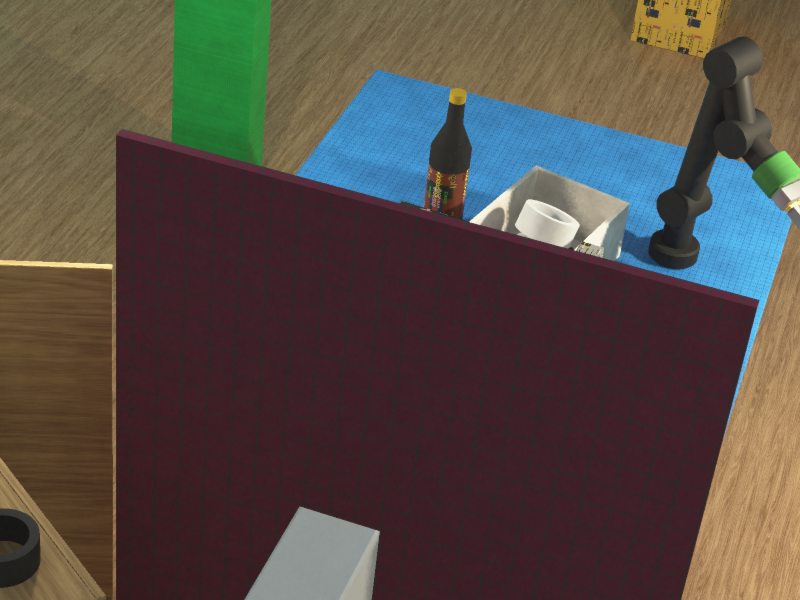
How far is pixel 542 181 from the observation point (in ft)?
11.233

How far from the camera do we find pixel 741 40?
3.160m

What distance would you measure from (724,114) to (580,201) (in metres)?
0.338

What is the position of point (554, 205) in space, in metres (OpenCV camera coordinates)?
(0.293, -0.179, 3.435)

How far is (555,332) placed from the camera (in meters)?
2.592

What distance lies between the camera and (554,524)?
2.791 metres

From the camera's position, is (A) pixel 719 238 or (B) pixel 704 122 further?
(A) pixel 719 238

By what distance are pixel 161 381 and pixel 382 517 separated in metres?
0.416

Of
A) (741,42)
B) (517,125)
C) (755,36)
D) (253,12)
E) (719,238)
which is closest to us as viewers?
(741,42)

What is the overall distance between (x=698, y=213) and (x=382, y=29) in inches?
88.80

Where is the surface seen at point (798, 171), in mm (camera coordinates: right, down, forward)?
(696, -224, 3166)

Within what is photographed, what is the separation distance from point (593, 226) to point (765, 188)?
0.364 meters

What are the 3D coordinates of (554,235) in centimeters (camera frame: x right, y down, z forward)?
(27.6, -11.5, 323.7)

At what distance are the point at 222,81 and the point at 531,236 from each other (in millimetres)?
1411

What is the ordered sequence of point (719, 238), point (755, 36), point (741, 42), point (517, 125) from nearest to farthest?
point (741, 42)
point (719, 238)
point (517, 125)
point (755, 36)

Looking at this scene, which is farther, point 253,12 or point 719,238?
point 253,12

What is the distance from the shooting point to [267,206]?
2640 millimetres

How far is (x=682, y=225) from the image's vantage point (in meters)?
3.365

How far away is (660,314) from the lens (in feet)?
8.255

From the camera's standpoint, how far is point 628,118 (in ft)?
16.844

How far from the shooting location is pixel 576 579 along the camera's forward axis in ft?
9.310

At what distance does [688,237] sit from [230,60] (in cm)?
144.2
